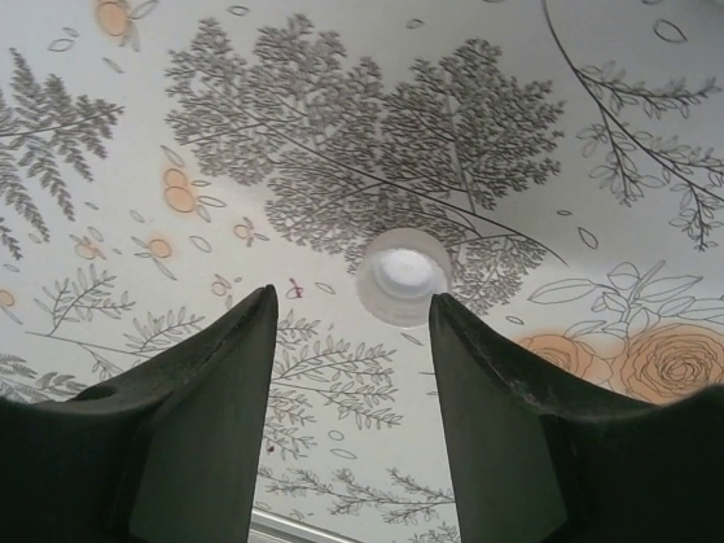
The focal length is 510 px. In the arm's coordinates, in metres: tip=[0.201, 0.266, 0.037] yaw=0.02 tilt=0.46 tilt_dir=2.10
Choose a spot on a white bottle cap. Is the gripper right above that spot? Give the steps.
White bottle cap: at (403, 276)
Where the gripper would land: (372, 257)
Error right in the picture ≈ 0.011 m
Error up in the picture ≈ -0.007 m
Picture right, in the arm's axes = (cos(yaw), sin(yaw)) = (cos(0.02), sin(0.02)) = (1.000, 0.020)
Picture up, in the arm's axes = (-sin(yaw), cos(yaw)) = (-0.020, 1.000)
Move = error right * picture right + error up * picture up = 0.011 * (1.000, 0.020) + (-0.007) * (-0.020, 1.000) = (0.011, -0.007) m
Goal = tip + move = (0.201, 0.266) + (0.011, -0.007) = (0.212, 0.259) m
Length of the move = sqrt(0.011^2 + (-0.007)^2) = 0.013 m
Lined up (within 0.02 m)? 0.013 < 0.02, so yes
